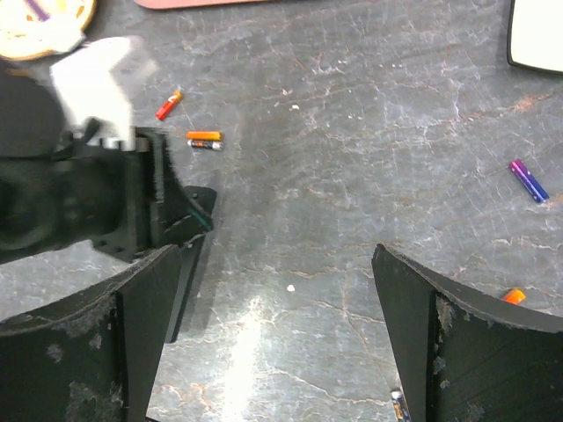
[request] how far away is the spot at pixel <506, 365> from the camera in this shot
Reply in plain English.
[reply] Relative to the camera, the spot at pixel <506, 365> sits at a depth of 6.4 cm.
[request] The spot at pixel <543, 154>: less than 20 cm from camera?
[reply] nope
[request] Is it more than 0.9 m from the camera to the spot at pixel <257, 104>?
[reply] nope
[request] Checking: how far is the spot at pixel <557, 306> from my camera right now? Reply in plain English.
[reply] The spot at pixel <557, 306> appears at a camera distance of 28.1 cm.
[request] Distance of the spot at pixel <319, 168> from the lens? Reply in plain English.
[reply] The spot at pixel <319, 168> has a depth from the camera of 36.6 cm.
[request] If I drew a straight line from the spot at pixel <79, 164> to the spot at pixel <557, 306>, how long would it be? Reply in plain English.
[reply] Straight-line distance, the spot at pixel <79, 164> to the spot at pixel <557, 306>: 37.8 cm.
